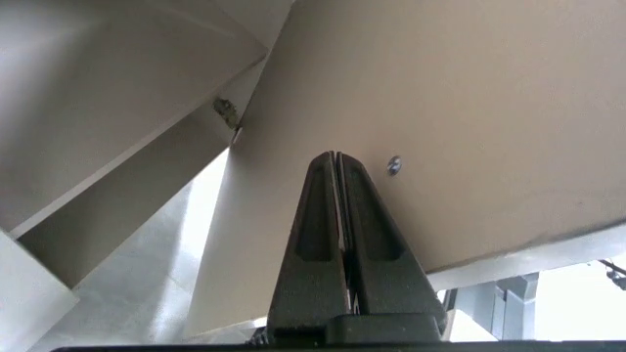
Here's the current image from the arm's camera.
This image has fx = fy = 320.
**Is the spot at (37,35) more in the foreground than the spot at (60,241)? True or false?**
True.

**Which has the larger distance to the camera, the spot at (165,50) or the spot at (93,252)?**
The spot at (93,252) is more distant.

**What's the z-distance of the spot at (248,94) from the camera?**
Depth: 63.0 cm.

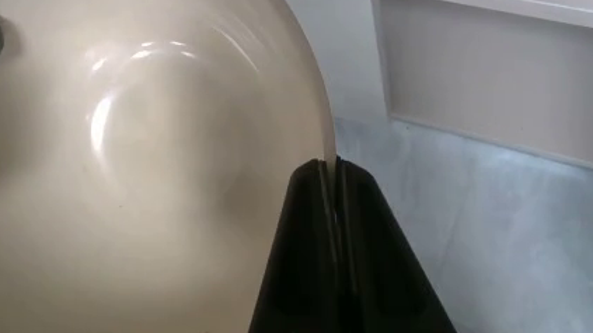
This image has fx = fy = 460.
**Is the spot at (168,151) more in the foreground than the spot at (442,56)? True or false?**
True.

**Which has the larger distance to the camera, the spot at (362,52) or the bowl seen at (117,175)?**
The spot at (362,52) is more distant.

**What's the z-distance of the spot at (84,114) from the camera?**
Depth: 20.0 cm.

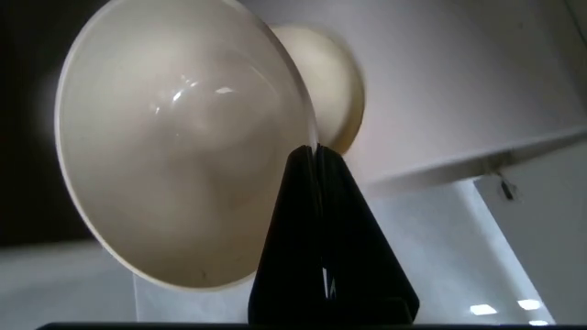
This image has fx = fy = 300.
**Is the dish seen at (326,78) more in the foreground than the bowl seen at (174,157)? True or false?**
False.

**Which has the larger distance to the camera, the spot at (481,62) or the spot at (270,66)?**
The spot at (481,62) is more distant.

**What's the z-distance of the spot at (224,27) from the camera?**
Depth: 15.5 cm.

